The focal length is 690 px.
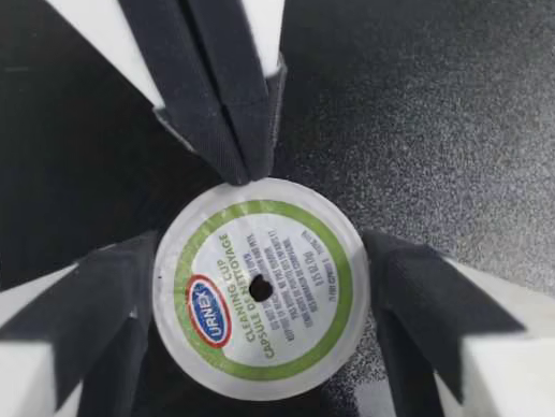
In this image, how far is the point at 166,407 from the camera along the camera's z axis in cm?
18.1

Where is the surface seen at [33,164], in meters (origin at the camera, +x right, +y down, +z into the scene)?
(-0.068, -0.012, 0.190)

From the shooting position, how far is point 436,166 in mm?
194

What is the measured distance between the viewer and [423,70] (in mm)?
198

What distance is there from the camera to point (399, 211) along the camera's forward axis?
7.55 inches

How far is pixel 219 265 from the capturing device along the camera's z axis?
139mm

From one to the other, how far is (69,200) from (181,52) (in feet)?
0.285

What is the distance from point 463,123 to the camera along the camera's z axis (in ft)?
0.642

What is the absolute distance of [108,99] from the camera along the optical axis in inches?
7.61

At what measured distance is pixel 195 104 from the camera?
12.5 centimetres

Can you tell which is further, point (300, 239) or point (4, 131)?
point (4, 131)

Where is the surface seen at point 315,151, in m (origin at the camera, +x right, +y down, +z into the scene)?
(0.011, -0.016, 0.193)

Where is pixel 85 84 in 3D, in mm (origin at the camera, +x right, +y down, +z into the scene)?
(-54, -35, 194)

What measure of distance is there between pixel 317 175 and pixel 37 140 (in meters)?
0.079

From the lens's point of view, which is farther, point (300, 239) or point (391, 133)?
point (391, 133)

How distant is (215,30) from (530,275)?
0.396 ft

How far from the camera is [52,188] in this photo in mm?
189

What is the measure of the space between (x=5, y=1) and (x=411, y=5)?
0.118 m

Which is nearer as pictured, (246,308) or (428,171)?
(246,308)

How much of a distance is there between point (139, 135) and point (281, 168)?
4.1 cm
